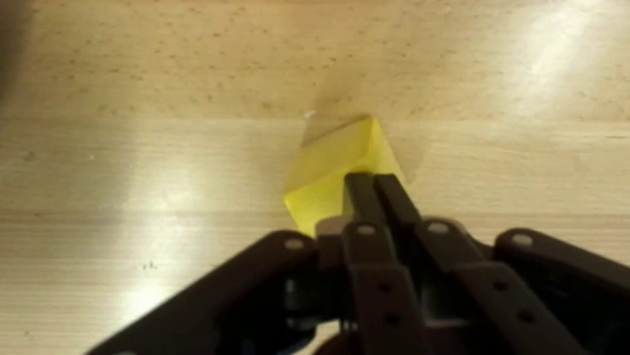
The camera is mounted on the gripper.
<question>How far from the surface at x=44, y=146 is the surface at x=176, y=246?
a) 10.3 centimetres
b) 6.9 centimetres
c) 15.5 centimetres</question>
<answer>b</answer>
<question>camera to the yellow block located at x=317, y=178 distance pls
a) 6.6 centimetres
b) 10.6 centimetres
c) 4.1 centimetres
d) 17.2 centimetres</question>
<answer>d</answer>
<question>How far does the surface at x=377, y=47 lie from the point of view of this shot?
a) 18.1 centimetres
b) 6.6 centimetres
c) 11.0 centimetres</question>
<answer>a</answer>
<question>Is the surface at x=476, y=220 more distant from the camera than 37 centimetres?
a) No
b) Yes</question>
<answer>a</answer>
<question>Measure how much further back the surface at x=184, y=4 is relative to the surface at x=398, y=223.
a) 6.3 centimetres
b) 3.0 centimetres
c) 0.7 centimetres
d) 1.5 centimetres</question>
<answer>b</answer>
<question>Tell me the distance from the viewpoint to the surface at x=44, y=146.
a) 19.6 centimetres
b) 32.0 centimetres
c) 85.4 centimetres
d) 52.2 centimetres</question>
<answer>a</answer>
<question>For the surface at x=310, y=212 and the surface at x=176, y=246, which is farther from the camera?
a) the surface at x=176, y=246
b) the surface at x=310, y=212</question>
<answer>a</answer>
